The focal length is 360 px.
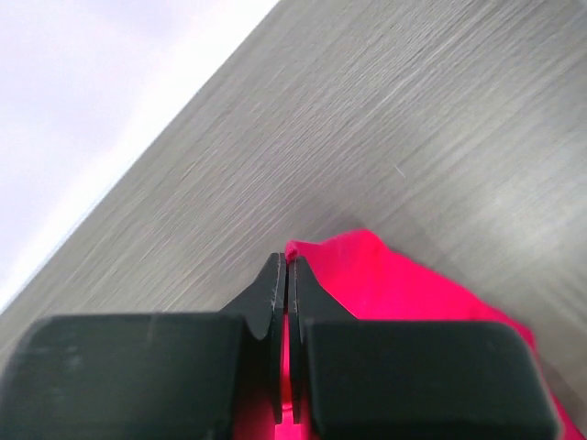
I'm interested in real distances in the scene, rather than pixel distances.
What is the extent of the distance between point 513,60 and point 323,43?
161 mm

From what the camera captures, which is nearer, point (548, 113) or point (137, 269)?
point (548, 113)

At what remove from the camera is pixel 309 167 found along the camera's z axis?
34.4cm

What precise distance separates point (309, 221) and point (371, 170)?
0.246ft

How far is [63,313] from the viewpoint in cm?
46.8

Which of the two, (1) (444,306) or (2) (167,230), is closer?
(1) (444,306)

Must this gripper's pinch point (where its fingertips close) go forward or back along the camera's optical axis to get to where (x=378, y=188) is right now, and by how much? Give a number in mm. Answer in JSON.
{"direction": "forward", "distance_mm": 172}

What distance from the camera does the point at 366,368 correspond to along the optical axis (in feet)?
0.104

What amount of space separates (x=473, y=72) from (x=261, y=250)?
0.246 metres

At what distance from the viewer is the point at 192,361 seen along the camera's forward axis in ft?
0.106

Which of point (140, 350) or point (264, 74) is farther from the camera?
point (264, 74)

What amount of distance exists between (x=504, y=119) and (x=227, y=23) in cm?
26.7

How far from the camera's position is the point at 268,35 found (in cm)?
35.4

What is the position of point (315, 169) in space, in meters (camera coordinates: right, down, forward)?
(0.019, -0.048, 0.342)

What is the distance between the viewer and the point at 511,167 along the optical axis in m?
0.284

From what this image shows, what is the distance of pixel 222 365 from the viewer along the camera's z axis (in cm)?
3.5

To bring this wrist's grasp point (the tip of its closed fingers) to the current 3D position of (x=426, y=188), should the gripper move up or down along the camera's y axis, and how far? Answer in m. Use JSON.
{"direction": "up", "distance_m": 0.045}

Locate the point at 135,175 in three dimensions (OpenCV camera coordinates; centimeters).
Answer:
(-18.7, -5.1, 41.8)

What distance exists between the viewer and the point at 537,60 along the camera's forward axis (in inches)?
10.85

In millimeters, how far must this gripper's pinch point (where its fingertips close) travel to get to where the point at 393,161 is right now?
202

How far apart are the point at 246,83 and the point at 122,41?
0.383 ft

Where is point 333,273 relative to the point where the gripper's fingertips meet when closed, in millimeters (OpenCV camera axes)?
(36, 29, 165)

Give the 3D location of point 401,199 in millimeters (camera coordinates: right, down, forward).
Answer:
(93, -18, 315)

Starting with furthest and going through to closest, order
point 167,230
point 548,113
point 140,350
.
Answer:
point 167,230
point 548,113
point 140,350

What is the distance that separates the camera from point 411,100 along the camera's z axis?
12.18 inches

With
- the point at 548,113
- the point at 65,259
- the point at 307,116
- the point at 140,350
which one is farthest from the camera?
the point at 65,259

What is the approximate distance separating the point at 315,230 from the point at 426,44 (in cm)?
18.9
